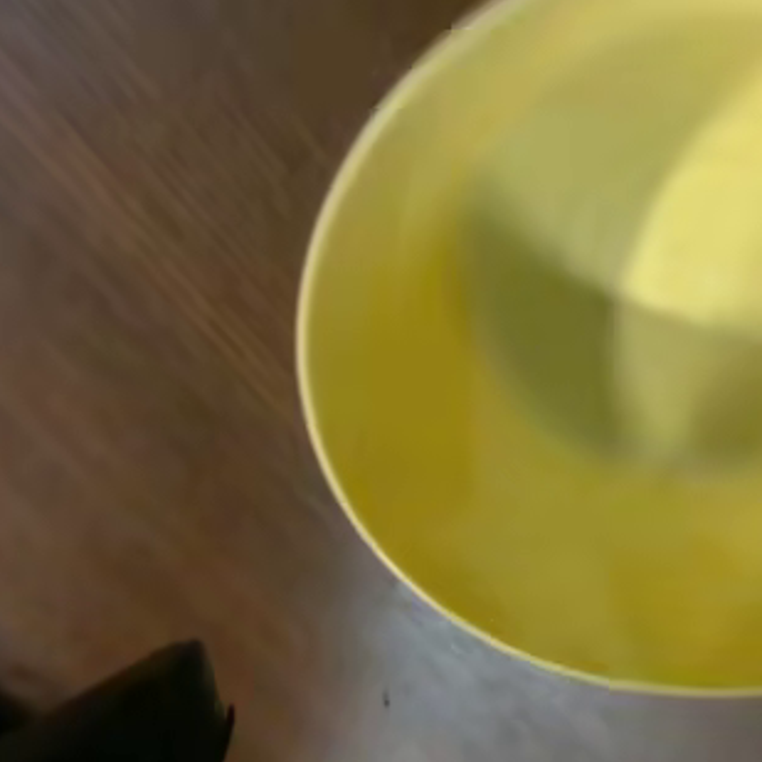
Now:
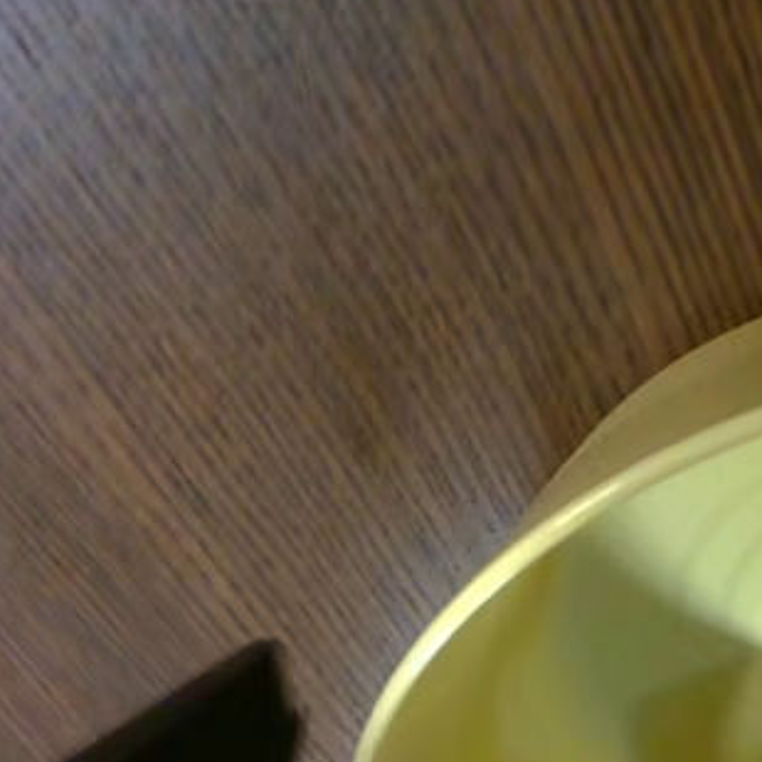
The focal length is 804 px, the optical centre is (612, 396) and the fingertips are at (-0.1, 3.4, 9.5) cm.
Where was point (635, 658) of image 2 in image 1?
[553, 346]
